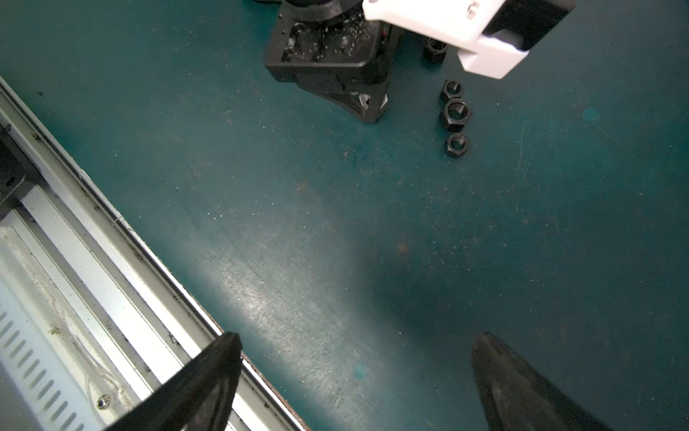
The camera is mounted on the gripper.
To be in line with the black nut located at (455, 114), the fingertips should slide 9.6 cm to the right.
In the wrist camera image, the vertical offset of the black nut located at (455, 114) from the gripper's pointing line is 6.2 cm up.
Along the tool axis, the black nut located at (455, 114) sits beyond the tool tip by 17.7 cm.
